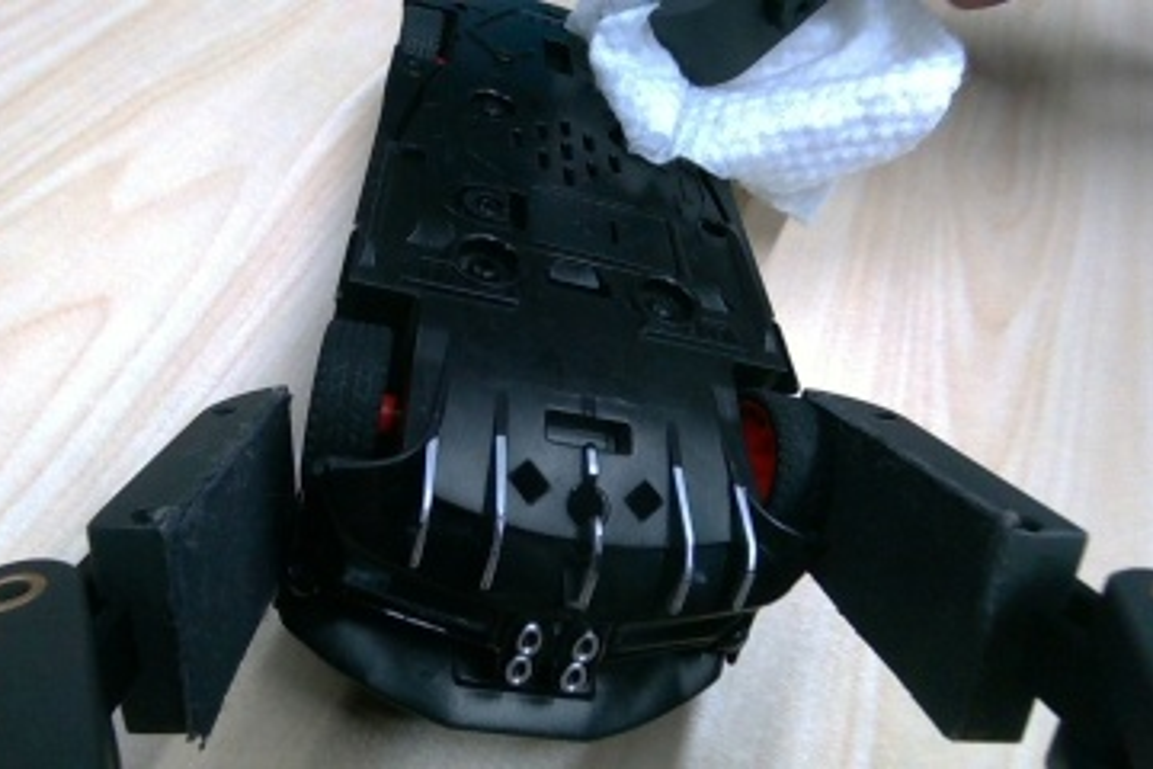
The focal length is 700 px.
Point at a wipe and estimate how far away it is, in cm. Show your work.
Pixel: (837, 104)
Opposite edges: (613, 108), (946, 108)
Size in pixels = 946 - 613 = 333 px
True size: about 5.9 cm
Depth = focal length * true size / size in pixels = 700 * 5.9 / 333 = 12.4 cm
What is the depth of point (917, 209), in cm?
17.8
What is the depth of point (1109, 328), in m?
0.166
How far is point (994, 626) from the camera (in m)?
0.063
